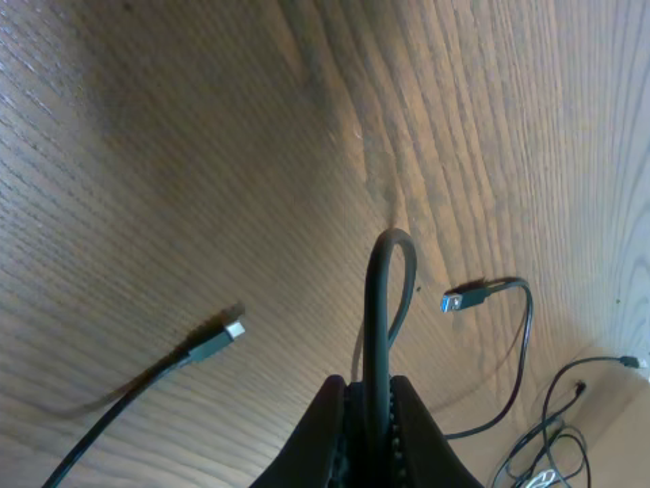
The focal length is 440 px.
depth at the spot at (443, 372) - 356 mm.
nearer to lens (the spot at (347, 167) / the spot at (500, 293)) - The spot at (347, 167).
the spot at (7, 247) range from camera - 148 mm.
